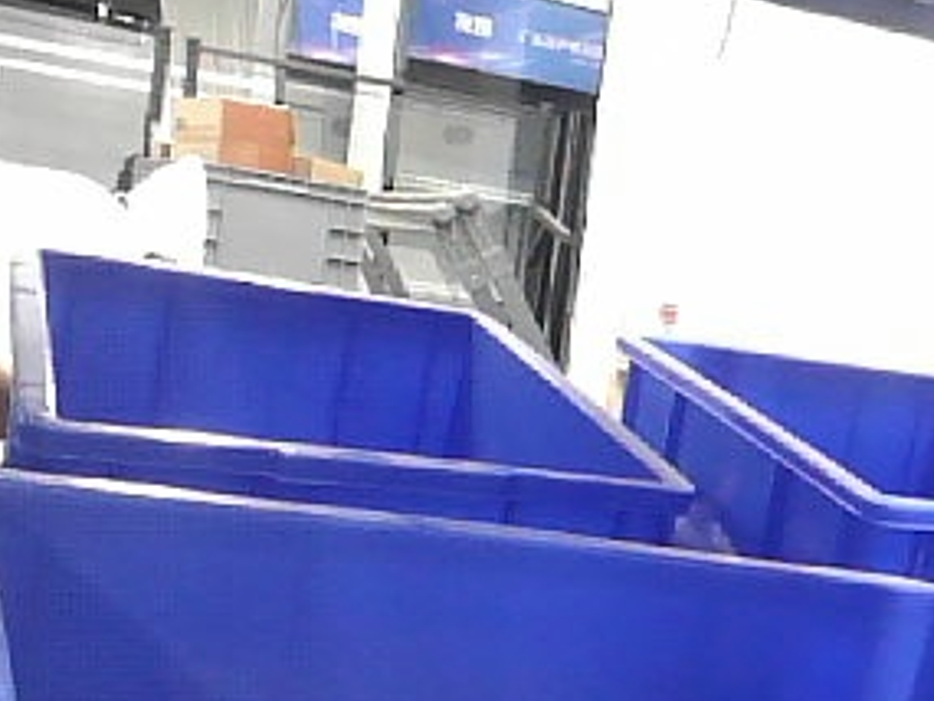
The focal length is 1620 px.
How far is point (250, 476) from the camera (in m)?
0.778
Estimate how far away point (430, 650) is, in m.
0.711
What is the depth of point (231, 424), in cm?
123.8
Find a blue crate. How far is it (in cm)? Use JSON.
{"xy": [158, 371], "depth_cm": 121.7}
